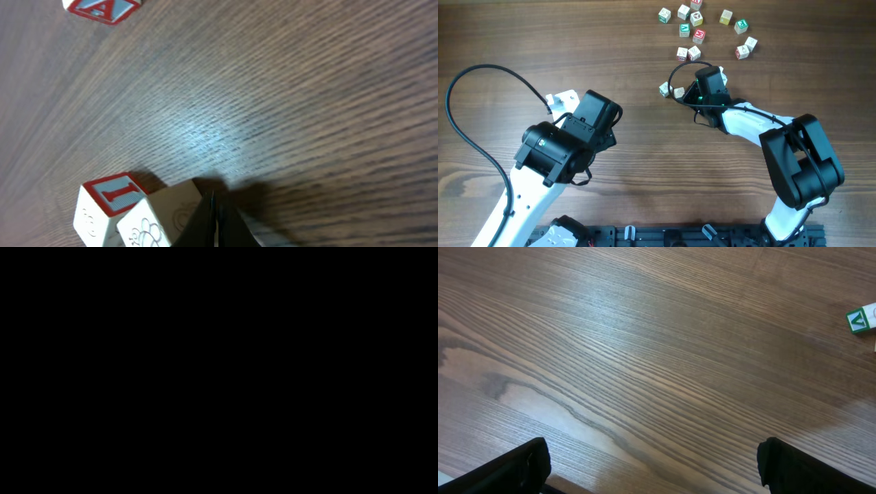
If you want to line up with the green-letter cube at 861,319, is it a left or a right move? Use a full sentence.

To reach the green-letter cube at 861,319, the hand has to go right.

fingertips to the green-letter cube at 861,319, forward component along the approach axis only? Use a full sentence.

In the gripper's forward direction, the gap from the tips to the green-letter cube at 861,319 measures 215 mm.

